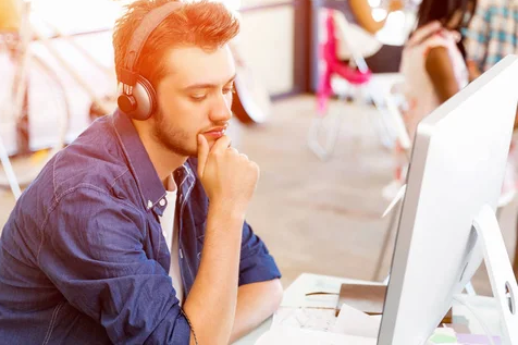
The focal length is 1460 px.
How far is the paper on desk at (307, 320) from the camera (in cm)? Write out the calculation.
Edge pixels: (273, 316), (335, 320)
Real size ≈ 10.4 cm
Size in the image = sqrt((335 - 273)^2 + (320 - 316)^2) = 62 px
Distance = focal length * real size / size in the image = 1460 * 10.4 / 62 = 244.9 cm
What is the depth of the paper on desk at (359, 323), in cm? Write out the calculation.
Edge pixels: (336, 317), (378, 331)
Real size ≈ 7.1 cm
Size in the image = sqrt((378 - 336)^2 + (331 - 317)^2) = 44 px
Distance = focal length * real size / size in the image = 1460 * 7.1 / 44 = 235.6 cm
